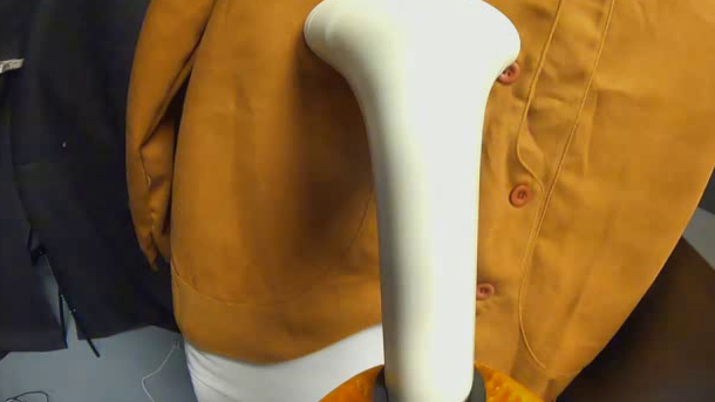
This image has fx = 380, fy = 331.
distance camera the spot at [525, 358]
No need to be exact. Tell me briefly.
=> 9in.
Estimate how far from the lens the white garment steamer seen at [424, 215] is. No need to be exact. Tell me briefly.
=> It's about 5in away.
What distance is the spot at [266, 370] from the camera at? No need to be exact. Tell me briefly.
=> I'd estimate 11in.
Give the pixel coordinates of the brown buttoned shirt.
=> [331, 121]
